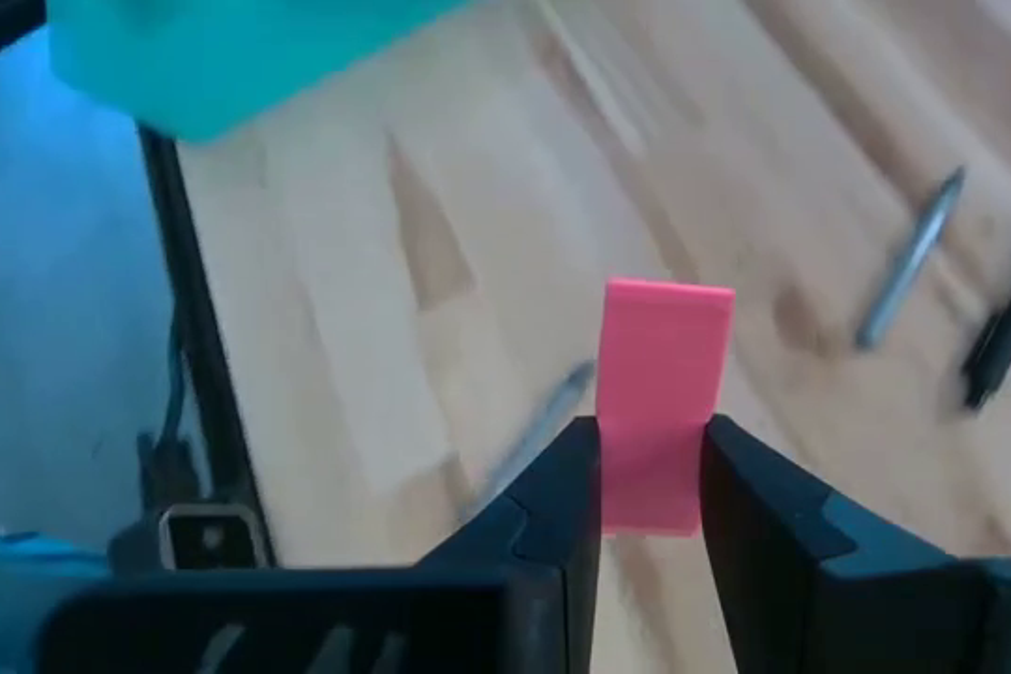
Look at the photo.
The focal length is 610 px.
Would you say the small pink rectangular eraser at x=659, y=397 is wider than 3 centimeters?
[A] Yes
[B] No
[B]

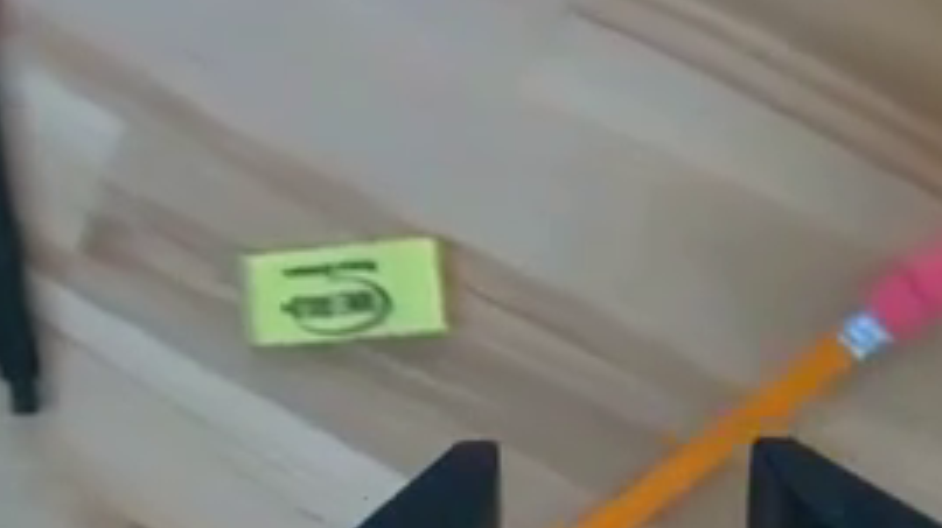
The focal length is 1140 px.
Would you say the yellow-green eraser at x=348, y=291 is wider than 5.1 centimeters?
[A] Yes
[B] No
[B]

